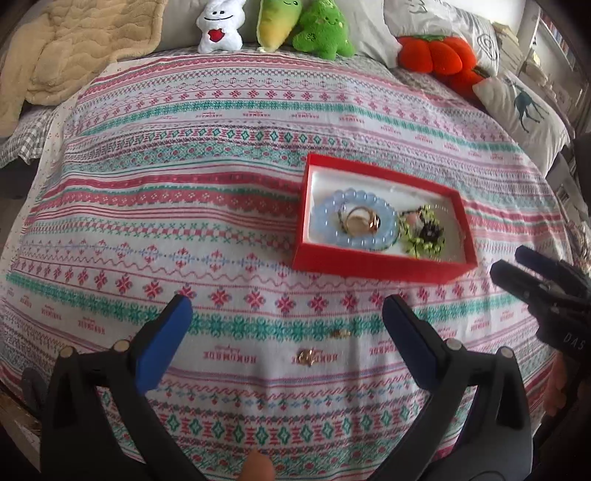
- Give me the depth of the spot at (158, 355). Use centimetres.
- 6.8cm
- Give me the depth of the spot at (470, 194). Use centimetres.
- 27.1cm
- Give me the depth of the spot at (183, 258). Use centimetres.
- 17.8cm
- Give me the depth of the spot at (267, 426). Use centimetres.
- 12.7cm
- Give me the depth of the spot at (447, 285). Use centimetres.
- 20.6cm
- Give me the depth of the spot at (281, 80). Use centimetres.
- 31.5cm
